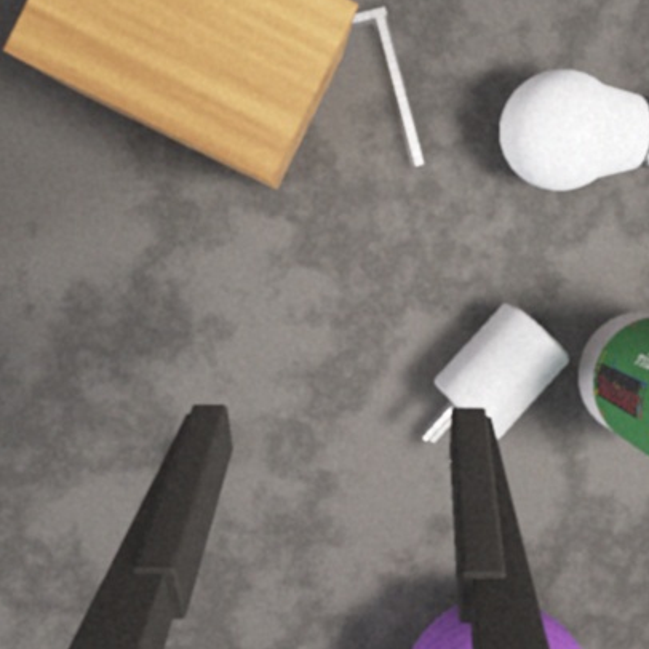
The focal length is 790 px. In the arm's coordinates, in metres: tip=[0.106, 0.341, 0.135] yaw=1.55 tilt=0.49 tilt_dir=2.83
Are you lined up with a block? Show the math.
Block: pixel (183, 27)
Spot straight below the gripper: (320, 337)
Error right in the image: about -0.039 m
Error up in the image: about 0.093 m
Image right, in the arm's axes = (cos(yaw), sin(yaw)) = (cos(1.55), sin(1.55)) = (0.021, 1.000)
Image up, in the arm's axes = (-sin(yaw), cos(yaw)) = (-1.000, 0.021)
Move = error right * image right + error up * image up = -0.039 * (0.021, 1.000) + 0.093 * (-1.000, 0.021) = (-0.094, -0.037) m
New position = tip + move = (0.106, 0.341) + (-0.094, -0.037) = (0.012, 0.304) m
Distance to move = sqrt((-0.094)^2 + (-0.037)^2) = 0.101 m
Lined up (within 0.02 m)? 0.101 >= 0.02, so no
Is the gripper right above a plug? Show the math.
Plug: pixel (499, 371)
Spot straight below the gripper: (320, 337)
Error right in the image: about 0.060 m
Error up in the image: about -0.009 m
Image right, in the arm's axes = (cos(yaw), sin(yaw)) = (cos(1.55), sin(1.55)) = (0.021, 1.000)
Image up, in the arm's axes = (-sin(yaw), cos(yaw)) = (-1.000, 0.021)
Move = error right * image right + error up * image up = 0.060 * (0.021, 1.000) + (-0.009) * (-1.000, 0.021) = (0.010, 0.060) m
New position = tip + move = (0.106, 0.341) + (0.010, 0.060) = (0.116, 0.401) m
Distance to move = sqrt(0.010^2 + 0.060^2) = 0.061 m
Lined up (within 0.02 m)? 0.061 >= 0.02, so no
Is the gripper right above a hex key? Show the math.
Hex key: pixel (394, 79)
Spot straight below the gripper: (320, 337)
Error right in the image: about 0.026 m
Error up in the image: about 0.094 m
Image right, in the arm's axes = (cos(yaw), sin(yaw)) = (cos(1.55), sin(1.55)) = (0.021, 1.000)
Image up, in the arm's axes = (-sin(yaw), cos(yaw)) = (-1.000, 0.021)
Move = error right * image right + error up * image up = 0.026 * (0.021, 1.000) + 0.094 * (-1.000, 0.021) = (-0.093, 0.028) m
New position = tip + move = (0.106, 0.341) + (-0.093, 0.028) = (0.013, 0.369) m
Distance to move = sqrt((-0.093)^2 + 0.028^2) = 0.097 m
Lined up (within 0.02 m)? 0.097 >= 0.02, so no
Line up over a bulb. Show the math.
Bulb: pixel (600, 130)
Spot straight below the gripper: (320, 337)
Error right in the image: about 0.090 m
Error up in the image: about 0.073 m
Image right, in the arm's axes = (cos(yaw), sin(yaw)) = (cos(1.55), sin(1.55)) = (0.021, 1.000)
Image up, in the arm's axes = (-sin(yaw), cos(yaw)) = (-1.000, 0.021)
Move = error right * image right + error up * image up = 0.090 * (0.021, 1.000) + 0.073 * (-1.000, 0.021) = (-0.071, 0.092) m
New position = tip + move = (0.106, 0.341) + (-0.071, 0.092) = (0.035, 0.433) m
Distance to move = sqrt((-0.071)^2 + 0.092^2) = 0.116 m
Lined up before moving (within 0.02 m)? 0.116 >= 0.02, so no
